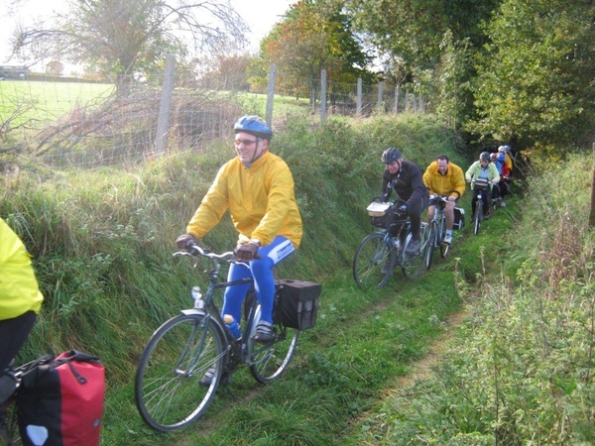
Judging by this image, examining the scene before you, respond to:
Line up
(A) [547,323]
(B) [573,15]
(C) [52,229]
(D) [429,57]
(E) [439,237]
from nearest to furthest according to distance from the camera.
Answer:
(A) [547,323] → (C) [52,229] → (E) [439,237] → (B) [573,15] → (D) [429,57]

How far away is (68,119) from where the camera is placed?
7.61 meters

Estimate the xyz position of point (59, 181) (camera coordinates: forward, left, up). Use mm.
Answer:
(6199, 2411, 416)

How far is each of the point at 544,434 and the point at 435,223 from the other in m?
7.13

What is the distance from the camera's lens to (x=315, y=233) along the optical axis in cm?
916

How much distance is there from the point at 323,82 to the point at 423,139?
533 cm

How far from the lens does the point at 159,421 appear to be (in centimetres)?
444

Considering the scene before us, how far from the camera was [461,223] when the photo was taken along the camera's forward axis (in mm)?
10898

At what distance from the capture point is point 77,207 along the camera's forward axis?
5746 mm

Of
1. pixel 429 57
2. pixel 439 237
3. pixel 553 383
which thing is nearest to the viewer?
pixel 553 383

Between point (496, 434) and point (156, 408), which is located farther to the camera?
point (156, 408)

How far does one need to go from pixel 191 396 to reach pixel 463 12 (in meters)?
20.3

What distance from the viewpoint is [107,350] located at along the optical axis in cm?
512

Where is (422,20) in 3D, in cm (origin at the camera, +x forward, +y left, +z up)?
(2234, -457, 739)

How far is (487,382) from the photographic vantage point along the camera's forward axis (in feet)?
12.5

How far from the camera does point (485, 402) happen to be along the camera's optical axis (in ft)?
12.2

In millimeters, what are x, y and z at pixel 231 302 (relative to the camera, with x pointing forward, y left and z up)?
(4965, 534, -646)

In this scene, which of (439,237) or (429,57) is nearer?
(439,237)

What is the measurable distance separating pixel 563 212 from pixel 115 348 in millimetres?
5825

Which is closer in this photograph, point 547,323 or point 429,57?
point 547,323

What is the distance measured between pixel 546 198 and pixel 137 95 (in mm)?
5946

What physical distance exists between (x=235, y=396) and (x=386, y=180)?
190 inches

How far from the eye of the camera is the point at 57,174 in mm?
6480
